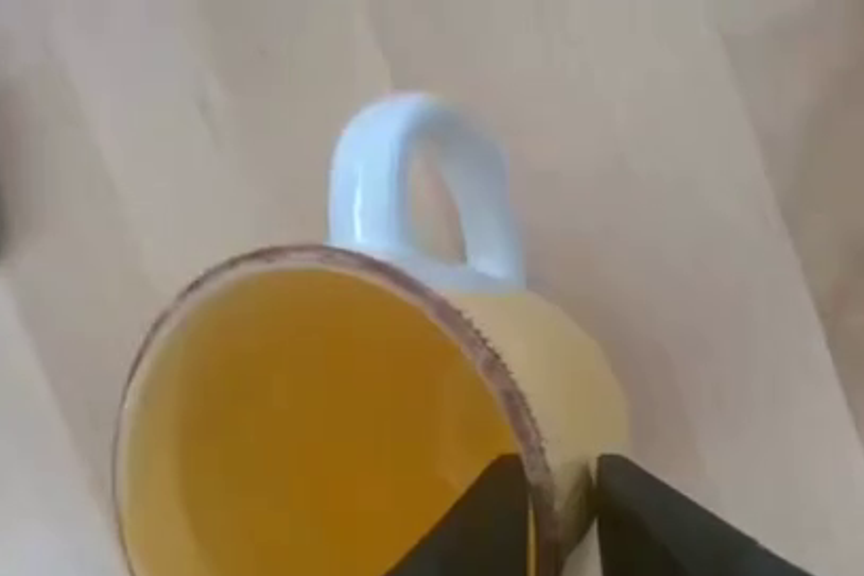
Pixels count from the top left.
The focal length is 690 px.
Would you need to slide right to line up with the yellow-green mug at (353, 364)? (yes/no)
No
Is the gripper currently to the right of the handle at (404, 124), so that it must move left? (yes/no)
Yes
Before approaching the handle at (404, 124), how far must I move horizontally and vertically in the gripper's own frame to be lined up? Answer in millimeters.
25 left / 56 up
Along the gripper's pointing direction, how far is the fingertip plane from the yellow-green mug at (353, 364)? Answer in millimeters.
19
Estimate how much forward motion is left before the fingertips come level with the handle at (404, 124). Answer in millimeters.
26
